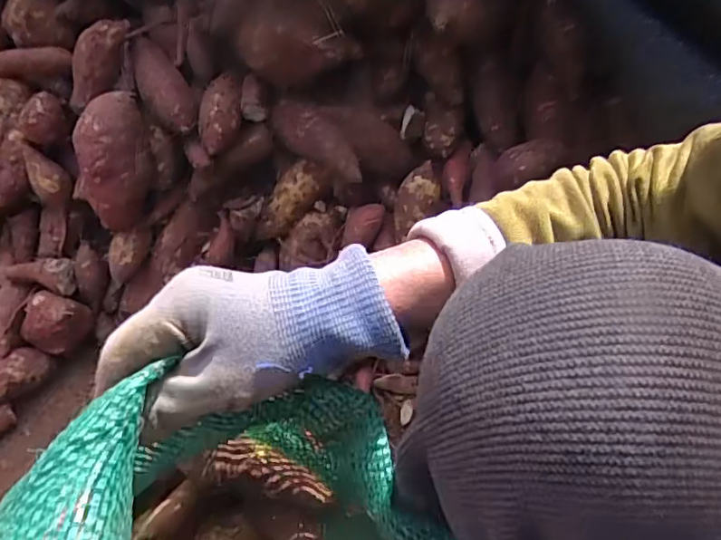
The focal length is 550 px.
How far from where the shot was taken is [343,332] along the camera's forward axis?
270 millimetres

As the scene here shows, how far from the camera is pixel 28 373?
584mm

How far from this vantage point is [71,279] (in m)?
0.605

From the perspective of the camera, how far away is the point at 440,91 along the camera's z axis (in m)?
0.584

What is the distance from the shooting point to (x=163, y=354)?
257 mm

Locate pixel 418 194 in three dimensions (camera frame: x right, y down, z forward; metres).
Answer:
(0.059, -0.078, 0.564)

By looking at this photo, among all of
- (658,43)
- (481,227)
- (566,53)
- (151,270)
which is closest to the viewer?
(481,227)

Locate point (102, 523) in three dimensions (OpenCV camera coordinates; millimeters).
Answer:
(-99, 98, 211)

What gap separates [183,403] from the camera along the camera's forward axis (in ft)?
0.836

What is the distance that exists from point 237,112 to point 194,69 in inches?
3.11

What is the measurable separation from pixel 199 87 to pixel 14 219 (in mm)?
260

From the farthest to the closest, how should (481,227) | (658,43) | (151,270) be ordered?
(151,270)
(658,43)
(481,227)

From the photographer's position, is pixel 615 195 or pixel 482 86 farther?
pixel 482 86

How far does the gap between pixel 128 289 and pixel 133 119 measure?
19.4 cm

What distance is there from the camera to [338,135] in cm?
55.1

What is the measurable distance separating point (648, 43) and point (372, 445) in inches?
14.68

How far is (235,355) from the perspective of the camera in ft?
0.828

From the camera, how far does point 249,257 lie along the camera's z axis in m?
0.660

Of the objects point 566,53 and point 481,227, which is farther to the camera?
point 566,53

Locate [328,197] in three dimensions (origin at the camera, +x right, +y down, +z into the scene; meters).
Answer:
(-0.036, -0.082, 0.618)

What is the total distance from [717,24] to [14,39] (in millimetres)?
668

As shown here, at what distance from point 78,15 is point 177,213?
9.03 inches
